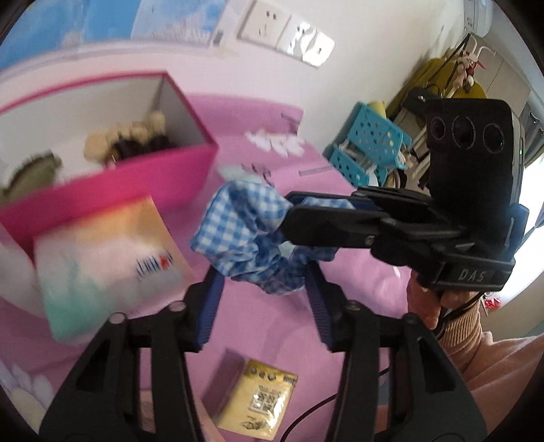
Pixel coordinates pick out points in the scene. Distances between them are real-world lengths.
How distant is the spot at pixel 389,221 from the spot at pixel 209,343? 17.3cm
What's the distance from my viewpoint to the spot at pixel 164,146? 21.9cm
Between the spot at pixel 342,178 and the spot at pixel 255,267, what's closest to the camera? the spot at pixel 255,267
